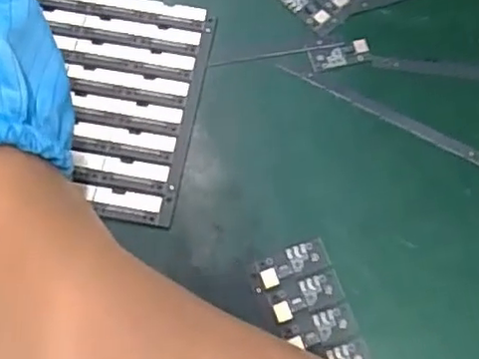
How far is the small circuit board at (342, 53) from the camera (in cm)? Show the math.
Edge pixels: (309, 62), (369, 48)
True size ≈ 2.6 cm
Size in pixels = √((369 − 309)² + (62 − 48)²) = 62 px
Focal length ≈ 640 px
Depth = focal length × true size / size in pixels = 640 × 2.6 / 62 = 26.8 cm
